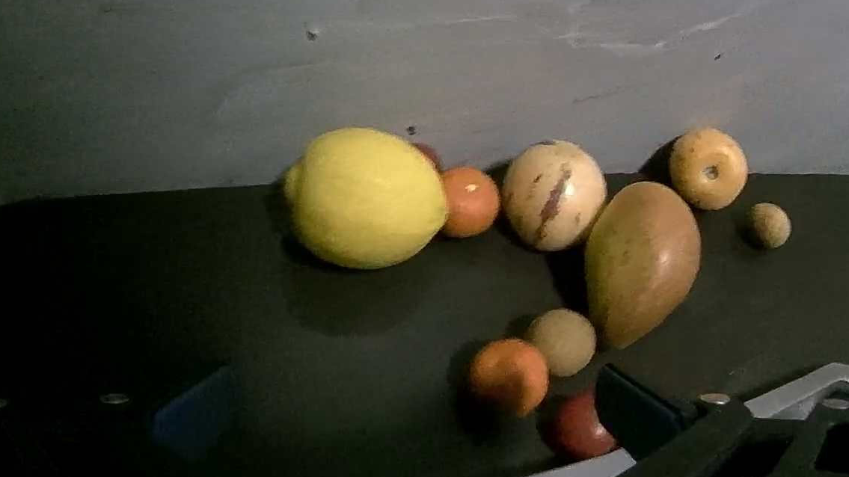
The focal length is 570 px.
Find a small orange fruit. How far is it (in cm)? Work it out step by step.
Pixel: (470, 201)
Edge pixels: (470, 166), (471, 236)
Apparent size = sqrt((471 - 470)**2 + (236 - 166)**2) = 70 px
Real size ~ 3.2 cm
Depth = focal length * real size / apparent size = 570 * 3.2 / 70 = 26.1 cm
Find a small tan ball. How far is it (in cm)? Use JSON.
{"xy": [769, 226], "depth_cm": 29.9}
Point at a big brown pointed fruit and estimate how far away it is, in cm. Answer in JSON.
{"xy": [642, 262], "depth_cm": 22.6}
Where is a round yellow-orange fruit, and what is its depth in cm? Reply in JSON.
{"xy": [706, 167], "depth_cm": 29.9}
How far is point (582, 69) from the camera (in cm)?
26.1
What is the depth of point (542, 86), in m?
0.266
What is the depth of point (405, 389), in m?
0.217
